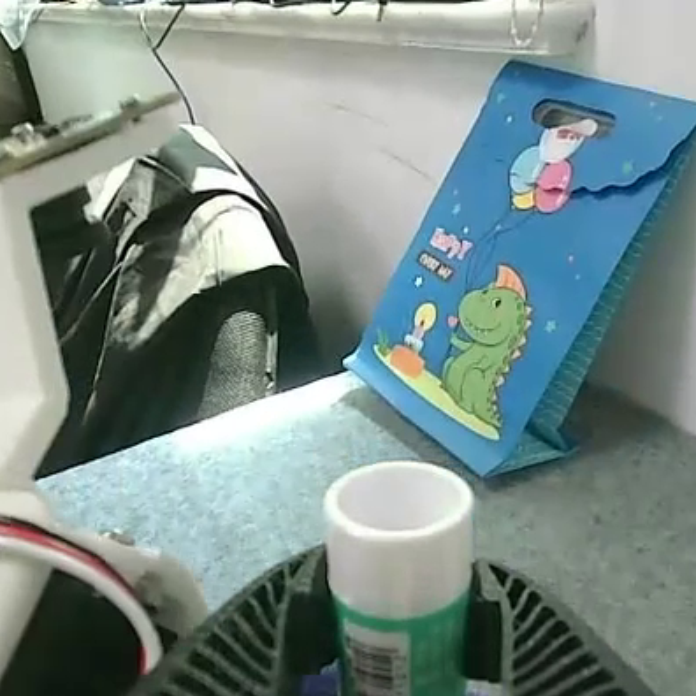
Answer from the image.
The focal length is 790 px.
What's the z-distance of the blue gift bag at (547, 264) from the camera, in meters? 0.500 m or so.
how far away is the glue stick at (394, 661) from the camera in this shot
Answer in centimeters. Roughly 11.5 cm from the viewpoint.
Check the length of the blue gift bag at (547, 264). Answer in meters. 0.256 m end to end.
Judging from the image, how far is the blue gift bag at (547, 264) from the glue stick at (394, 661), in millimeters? 413 mm
